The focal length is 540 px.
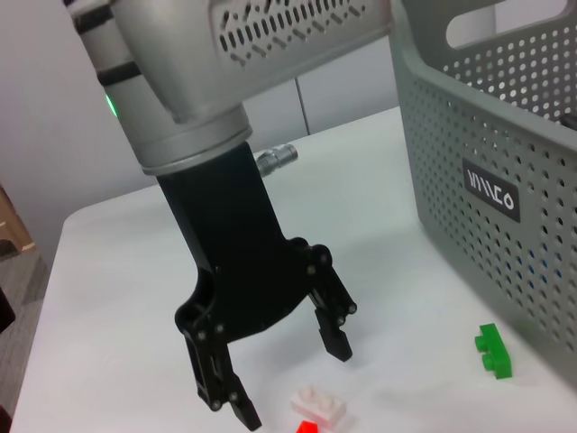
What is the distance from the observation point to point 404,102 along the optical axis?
398 mm

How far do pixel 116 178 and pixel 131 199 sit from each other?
55 mm

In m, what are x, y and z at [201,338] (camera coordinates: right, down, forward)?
(-0.046, 0.059, 0.272)

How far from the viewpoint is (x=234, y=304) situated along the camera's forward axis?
27.5cm

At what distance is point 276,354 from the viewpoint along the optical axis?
38.3 cm

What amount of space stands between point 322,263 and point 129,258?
297 millimetres

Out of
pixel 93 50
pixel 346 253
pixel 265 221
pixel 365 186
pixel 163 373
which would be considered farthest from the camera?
pixel 365 186

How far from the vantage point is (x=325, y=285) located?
31.5 cm

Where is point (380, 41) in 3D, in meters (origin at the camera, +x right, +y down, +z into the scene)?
(0.110, -0.227, 0.702)

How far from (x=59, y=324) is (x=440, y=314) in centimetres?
32.1

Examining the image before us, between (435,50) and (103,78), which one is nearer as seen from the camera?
(103,78)

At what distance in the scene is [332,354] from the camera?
34.9 cm

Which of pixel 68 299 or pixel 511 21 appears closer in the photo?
pixel 68 299

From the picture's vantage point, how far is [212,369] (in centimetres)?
28.0

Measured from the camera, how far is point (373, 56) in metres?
0.71

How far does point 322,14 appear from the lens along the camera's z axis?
240 millimetres

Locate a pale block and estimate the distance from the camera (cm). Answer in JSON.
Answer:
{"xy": [317, 405], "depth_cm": 33.2}

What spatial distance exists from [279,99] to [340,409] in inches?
18.21
